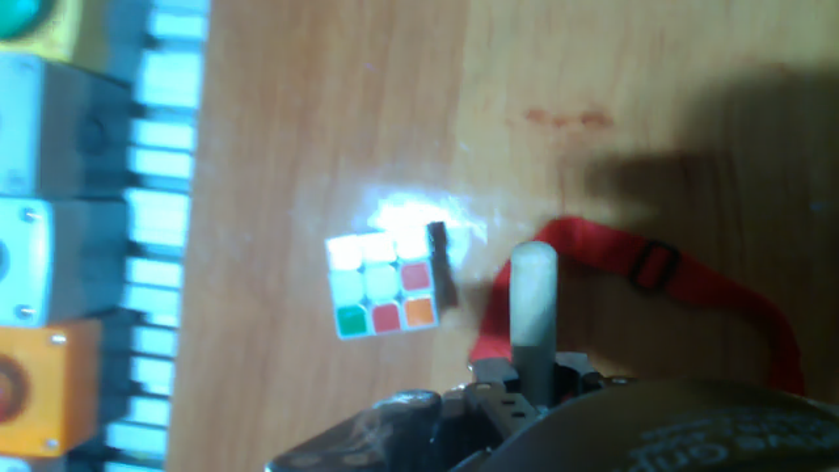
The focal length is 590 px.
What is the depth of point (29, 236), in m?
0.313
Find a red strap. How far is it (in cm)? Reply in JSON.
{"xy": [682, 285], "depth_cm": 34.4}
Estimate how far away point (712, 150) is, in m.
0.345
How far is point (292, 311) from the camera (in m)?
0.374
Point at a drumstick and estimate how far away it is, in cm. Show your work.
Position in the image: (532, 308)
Opposite edges: (511, 322), (557, 323)
Apparent span = √((557 − 511)² + (323 − 322)²) = 46 px
True span ≈ 1.3 cm
Depth = focal length × true span ÷ apparent span = 590 × 1.3 ÷ 46 = 16.7 cm
